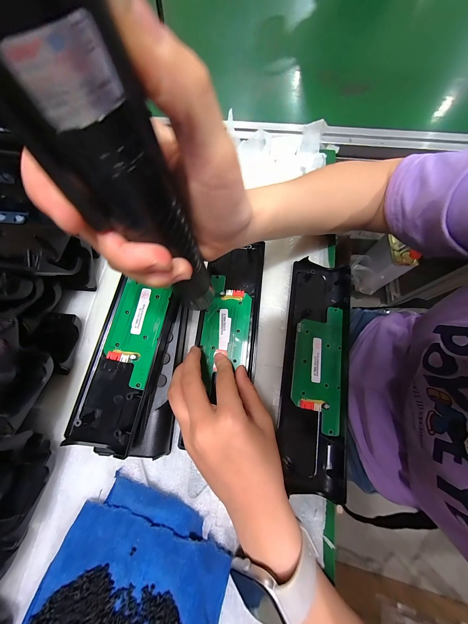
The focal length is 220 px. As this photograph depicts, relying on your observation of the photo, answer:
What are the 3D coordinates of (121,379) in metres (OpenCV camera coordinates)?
(-0.111, 0.067, 0.215)

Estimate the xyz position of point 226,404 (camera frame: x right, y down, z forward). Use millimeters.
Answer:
(-6, 73, 172)

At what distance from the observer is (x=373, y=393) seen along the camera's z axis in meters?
0.317

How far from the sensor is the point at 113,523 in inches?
7.96

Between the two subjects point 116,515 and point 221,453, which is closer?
point 221,453

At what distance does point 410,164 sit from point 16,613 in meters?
0.558

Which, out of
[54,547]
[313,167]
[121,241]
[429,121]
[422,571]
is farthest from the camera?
[429,121]

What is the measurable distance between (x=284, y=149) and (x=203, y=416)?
0.395 metres

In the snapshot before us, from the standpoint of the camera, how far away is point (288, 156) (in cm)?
34.0

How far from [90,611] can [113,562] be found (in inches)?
1.23

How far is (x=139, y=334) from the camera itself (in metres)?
0.218

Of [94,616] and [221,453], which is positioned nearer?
[221,453]

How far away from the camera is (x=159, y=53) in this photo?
0.205ft

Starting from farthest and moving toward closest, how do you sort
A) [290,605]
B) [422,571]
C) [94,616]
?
[422,571], [94,616], [290,605]

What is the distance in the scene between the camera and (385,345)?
0.355 meters

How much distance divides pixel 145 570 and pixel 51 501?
11.1cm

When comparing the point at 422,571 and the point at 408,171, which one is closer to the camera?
the point at 408,171

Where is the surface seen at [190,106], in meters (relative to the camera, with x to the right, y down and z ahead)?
(-0.015, -0.071, 0.075)

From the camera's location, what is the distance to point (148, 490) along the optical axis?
20.9 cm

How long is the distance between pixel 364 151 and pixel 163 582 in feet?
1.972

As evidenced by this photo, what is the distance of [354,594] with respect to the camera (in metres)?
0.661

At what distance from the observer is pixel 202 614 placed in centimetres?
18.1

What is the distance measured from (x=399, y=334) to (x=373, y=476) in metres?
0.229
